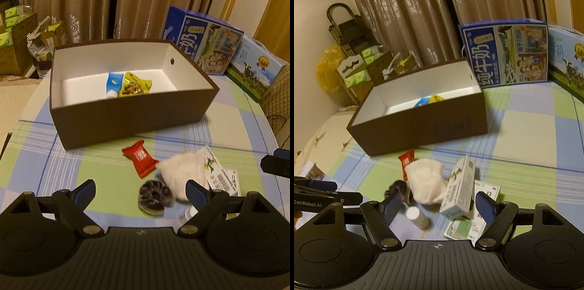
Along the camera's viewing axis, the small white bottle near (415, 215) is 10 in out.
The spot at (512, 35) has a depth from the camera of 15 in.
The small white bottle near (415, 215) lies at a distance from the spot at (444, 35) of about 64 in.
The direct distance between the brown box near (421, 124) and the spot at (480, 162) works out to 6 in.
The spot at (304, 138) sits 53 in from the camera.
